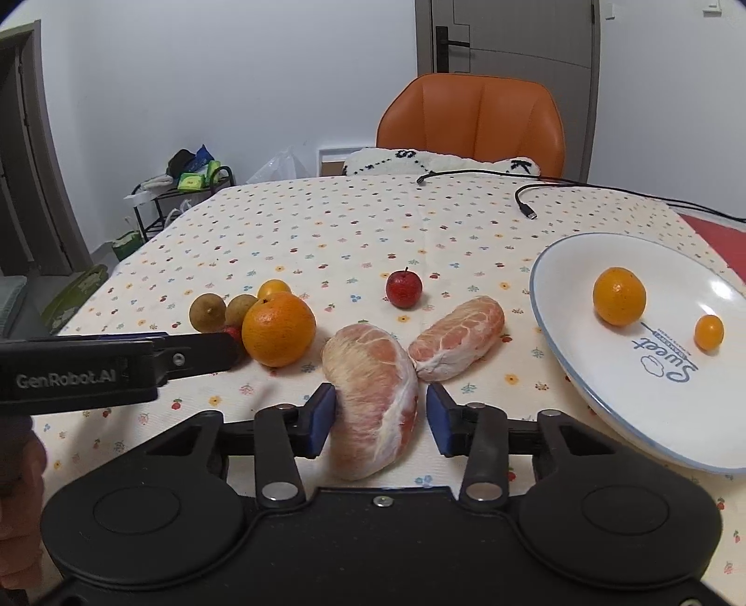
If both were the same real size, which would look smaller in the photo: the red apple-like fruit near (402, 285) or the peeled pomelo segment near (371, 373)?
The red apple-like fruit.
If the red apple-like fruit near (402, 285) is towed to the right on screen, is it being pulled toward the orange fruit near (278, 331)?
No.
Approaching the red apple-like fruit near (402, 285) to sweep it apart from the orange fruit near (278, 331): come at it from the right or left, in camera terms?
Left.
